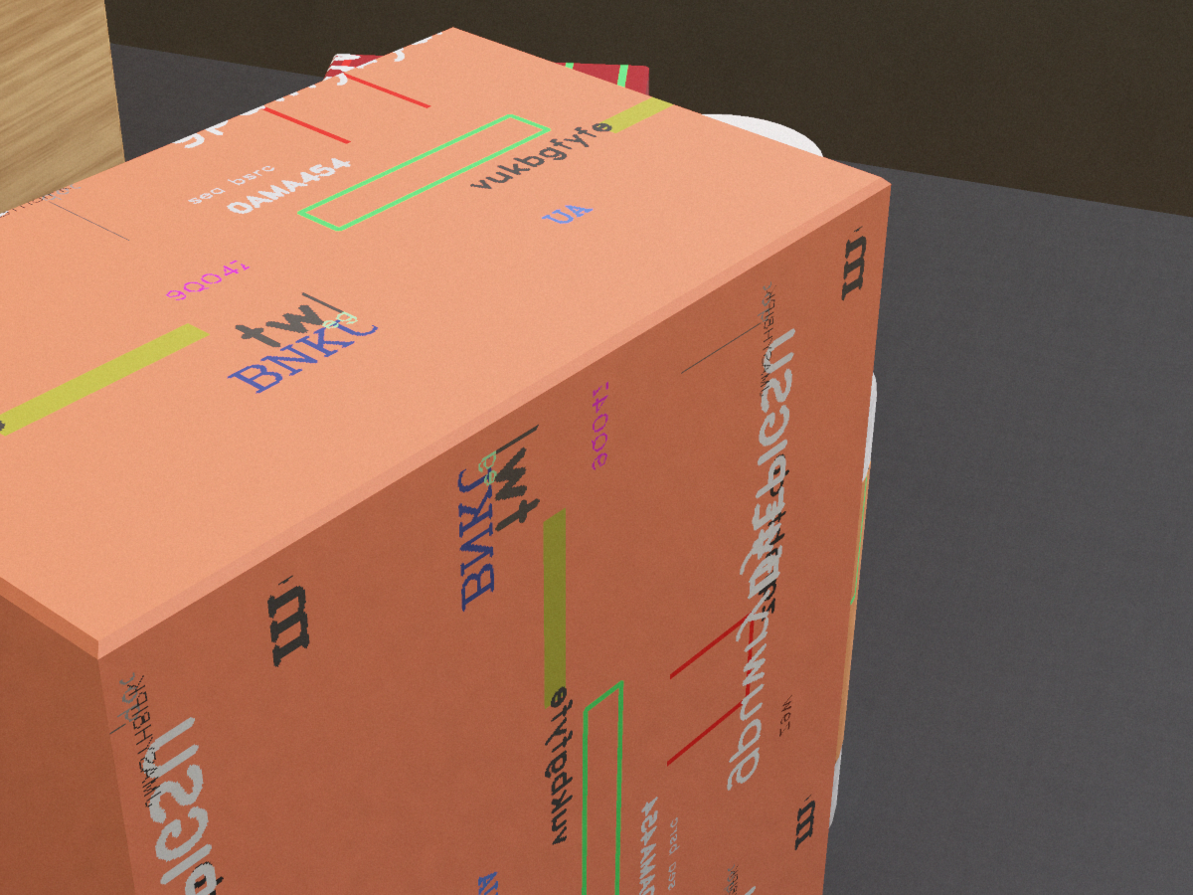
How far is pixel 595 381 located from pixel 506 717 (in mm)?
34

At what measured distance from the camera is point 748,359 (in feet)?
0.665

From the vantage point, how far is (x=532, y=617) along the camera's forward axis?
7.47 inches

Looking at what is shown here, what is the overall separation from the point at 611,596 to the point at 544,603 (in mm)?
11

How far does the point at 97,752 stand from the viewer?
15.4 cm

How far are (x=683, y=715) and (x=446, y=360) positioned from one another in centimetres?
5.8

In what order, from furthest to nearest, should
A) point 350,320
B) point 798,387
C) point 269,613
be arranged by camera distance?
point 798,387, point 350,320, point 269,613

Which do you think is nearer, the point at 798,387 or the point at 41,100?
the point at 798,387

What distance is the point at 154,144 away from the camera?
1.892ft

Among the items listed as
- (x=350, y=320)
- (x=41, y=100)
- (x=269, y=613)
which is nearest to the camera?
(x=269, y=613)

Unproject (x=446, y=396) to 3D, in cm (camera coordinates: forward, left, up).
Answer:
(17.6, 1.3, 0.4)

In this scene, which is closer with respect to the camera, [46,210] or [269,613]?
[269,613]

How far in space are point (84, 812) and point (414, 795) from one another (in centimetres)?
3.5

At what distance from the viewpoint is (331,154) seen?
0.215m

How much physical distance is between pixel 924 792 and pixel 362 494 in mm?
218

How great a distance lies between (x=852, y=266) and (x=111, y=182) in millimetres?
76

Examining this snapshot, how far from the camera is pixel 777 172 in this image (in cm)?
21.2

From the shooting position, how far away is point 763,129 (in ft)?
0.992

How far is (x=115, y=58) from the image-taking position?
24.71 inches

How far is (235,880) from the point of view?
0.556 ft

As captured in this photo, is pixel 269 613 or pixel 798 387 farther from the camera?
pixel 798 387

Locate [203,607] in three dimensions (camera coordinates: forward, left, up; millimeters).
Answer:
(154, 29, -12)

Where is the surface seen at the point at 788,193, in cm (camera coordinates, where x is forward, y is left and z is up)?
(20.8, -1.9, 2.6)
